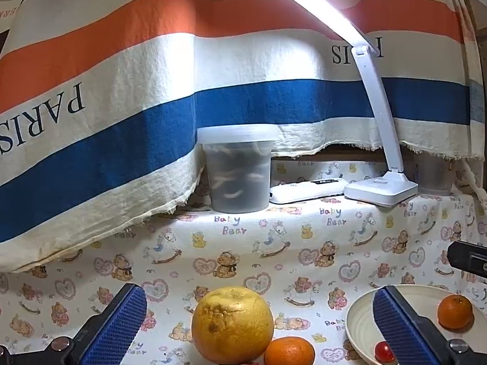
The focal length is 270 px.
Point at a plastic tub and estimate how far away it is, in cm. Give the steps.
Pixel: (238, 151)
Edges: (237, 124), (241, 212)
Apparent span = √((241 - 237)² + (212 - 124)²) = 88 px
True span ≈ 10.7 cm
Depth = focal length · true span / apparent span = 270 · 10.7 / 88 = 32.8 cm
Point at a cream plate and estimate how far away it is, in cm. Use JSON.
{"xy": [424, 298], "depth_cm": 32.7}
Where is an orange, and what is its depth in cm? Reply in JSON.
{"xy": [289, 357], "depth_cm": 22.4}
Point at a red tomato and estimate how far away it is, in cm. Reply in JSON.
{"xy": [382, 352], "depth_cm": 23.3}
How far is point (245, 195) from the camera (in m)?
0.33
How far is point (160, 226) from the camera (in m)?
0.30
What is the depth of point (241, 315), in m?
0.24
